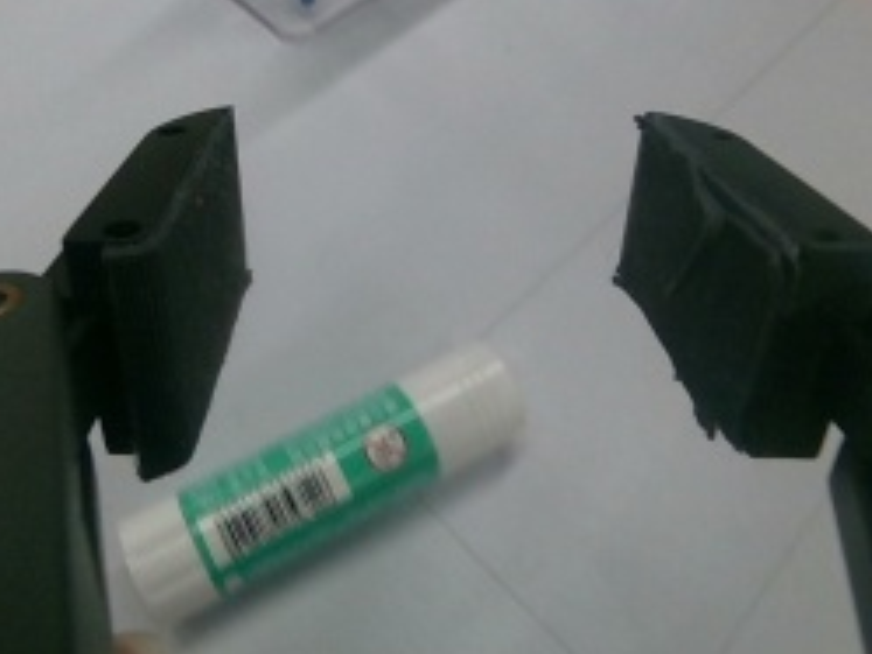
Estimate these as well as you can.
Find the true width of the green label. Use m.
0.023
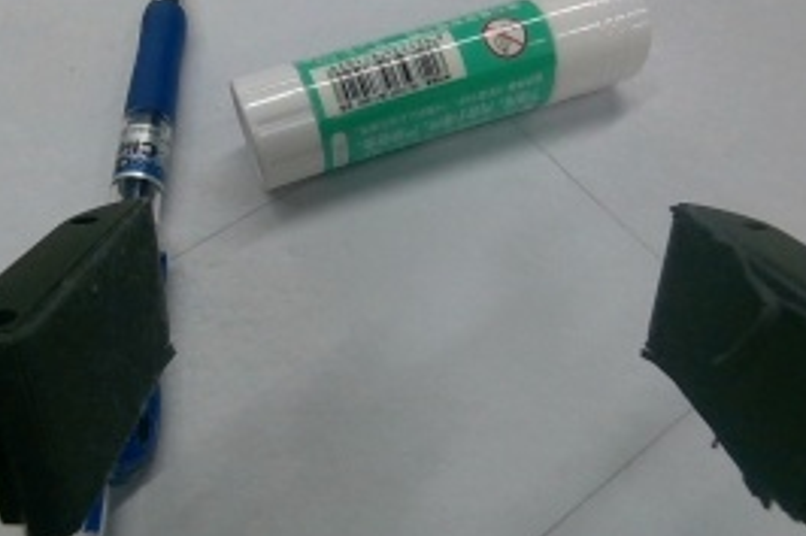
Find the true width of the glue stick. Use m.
0.023
